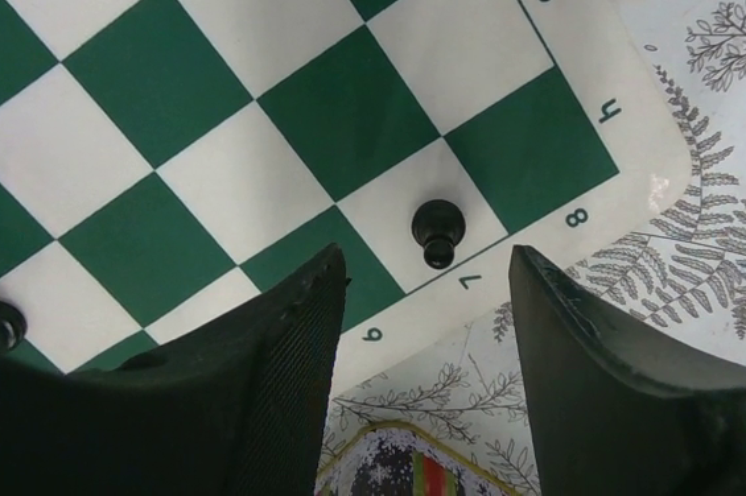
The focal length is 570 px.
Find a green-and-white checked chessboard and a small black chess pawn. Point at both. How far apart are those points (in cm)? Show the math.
Green-and-white checked chessboard: at (210, 57), depth ~ 15.2 cm
Small black chess pawn: at (436, 222), depth ~ 16.3 cm
Offset across the image ~ 7.5 cm
Depth offset = 16.3 - 15.2 = 1.1 cm
Distance = sqrt(offset across the image**2 + depth offset**2) = sqrt(7.5**2 + 1.1**2) = 7.6 cm
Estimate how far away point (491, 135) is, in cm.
16.2
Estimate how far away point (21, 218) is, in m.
0.166
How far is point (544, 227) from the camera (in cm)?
17.2
